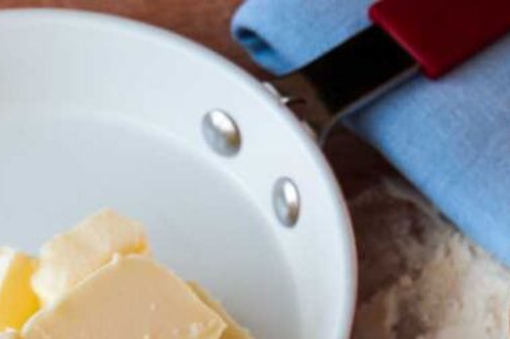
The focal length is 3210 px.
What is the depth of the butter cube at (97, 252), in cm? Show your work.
Opposite edges: (32, 286), (143, 227)
Actual size ≈ 2.9 cm
Size in the image = √((143 − 32)² + (286 − 227)²) = 126 px
Depth = focal length × actual size / size in the image = 3210 × 2.9 / 126 = 73.9 cm
